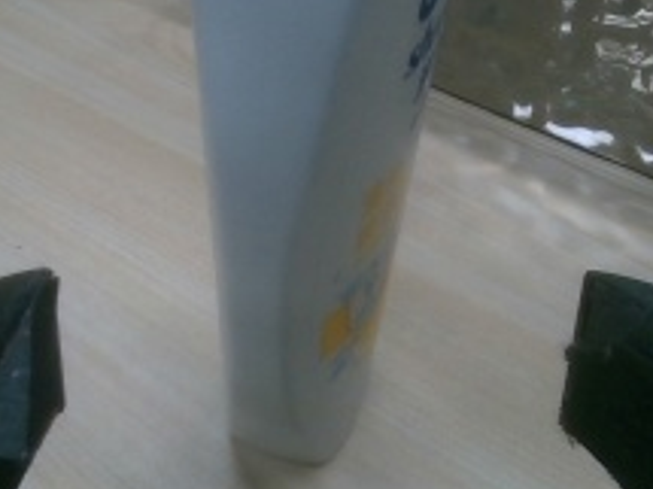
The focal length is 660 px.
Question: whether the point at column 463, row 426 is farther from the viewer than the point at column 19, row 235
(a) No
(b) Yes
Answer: a

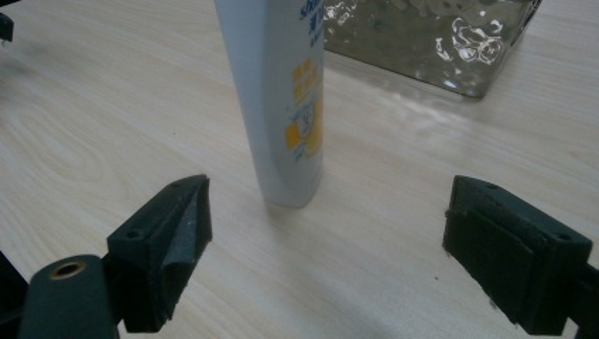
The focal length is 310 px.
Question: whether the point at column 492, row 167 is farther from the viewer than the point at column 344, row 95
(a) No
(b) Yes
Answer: a

